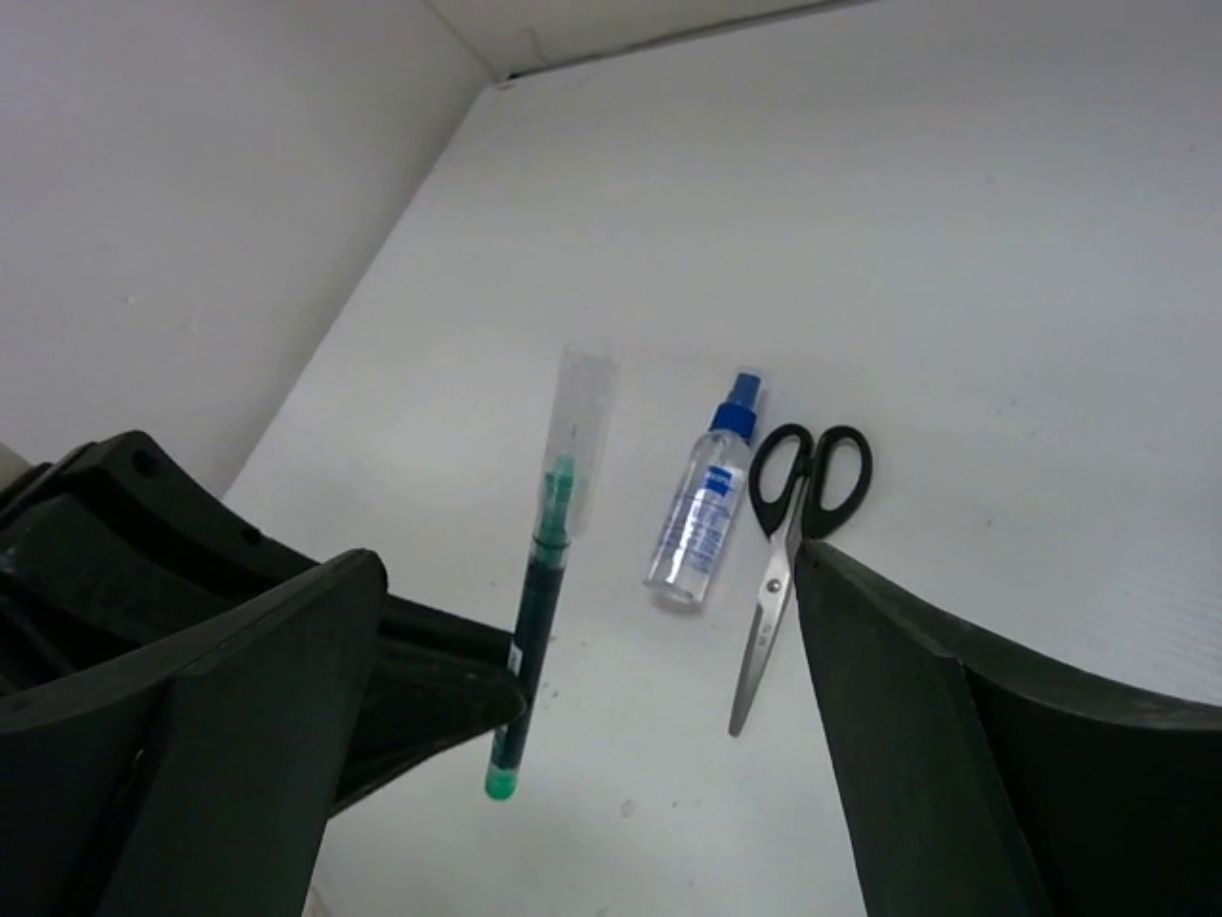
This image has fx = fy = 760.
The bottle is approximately three centimetres in width.
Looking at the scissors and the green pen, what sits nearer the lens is the green pen.
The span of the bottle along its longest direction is thirteen centimetres.
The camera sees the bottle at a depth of thirty-eight centimetres.
